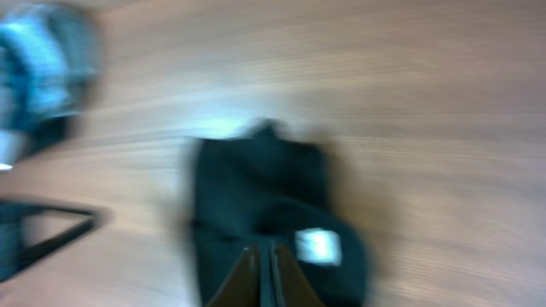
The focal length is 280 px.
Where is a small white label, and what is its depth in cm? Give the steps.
Location: (317, 241)
Edge pixels: (296, 245), (340, 247)
Size in the image = sqrt((340 - 296)^2 + (247 - 245)^2) = 44 px
True size ≈ 4.1 cm
Depth = focal length * true size / size in the image = 280 * 4.1 / 44 = 26.1 cm
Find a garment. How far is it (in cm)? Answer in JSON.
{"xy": [260, 192], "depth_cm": 27.6}
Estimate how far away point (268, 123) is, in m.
0.333
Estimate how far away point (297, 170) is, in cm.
28.6
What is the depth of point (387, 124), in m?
0.275
